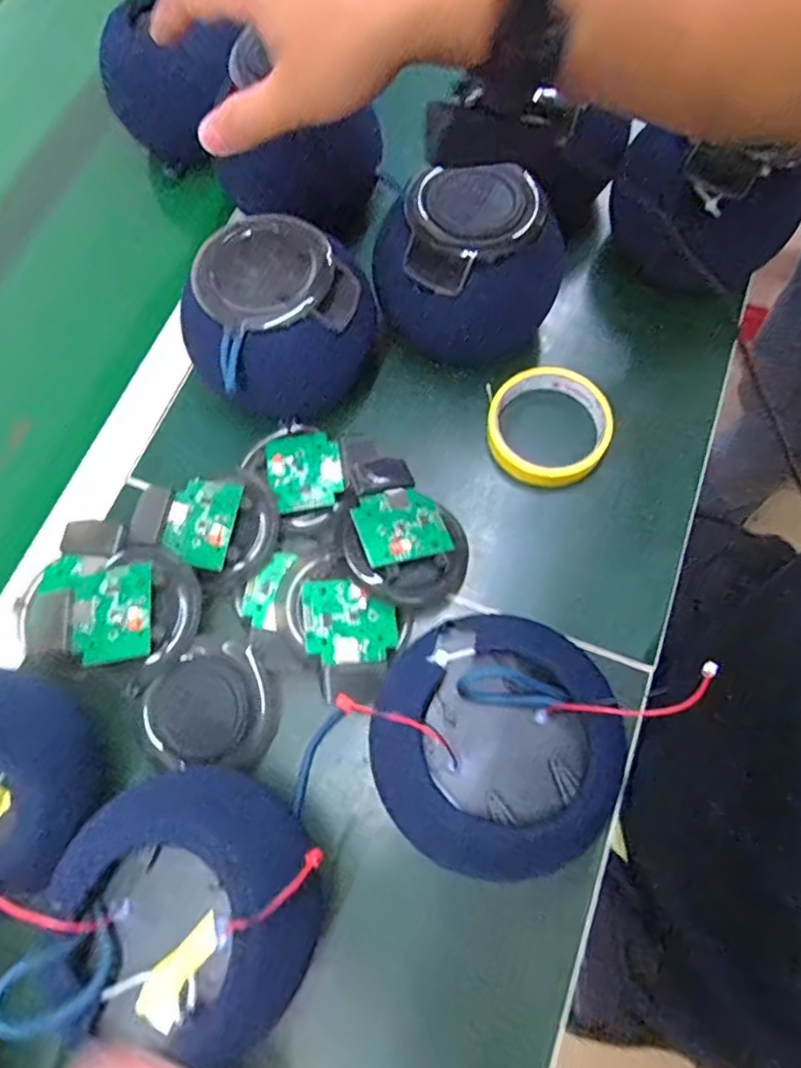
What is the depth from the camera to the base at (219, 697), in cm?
38.9
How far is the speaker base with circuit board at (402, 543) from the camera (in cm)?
42.7
